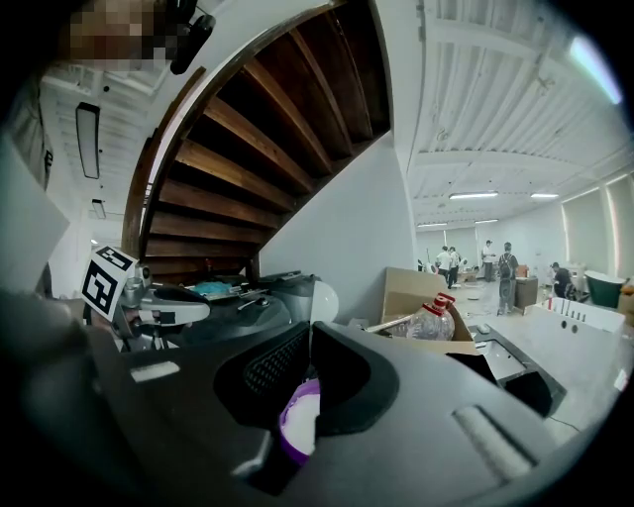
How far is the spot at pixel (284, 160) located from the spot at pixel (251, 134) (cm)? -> About 35.9 cm.
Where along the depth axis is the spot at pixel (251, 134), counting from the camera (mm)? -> About 721 mm.
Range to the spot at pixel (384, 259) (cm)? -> About 131.6 cm.
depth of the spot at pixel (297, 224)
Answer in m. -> About 1.618 m.
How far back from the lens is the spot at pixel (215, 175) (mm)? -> About 755 mm.
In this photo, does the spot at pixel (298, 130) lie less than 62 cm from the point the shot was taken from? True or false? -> False.
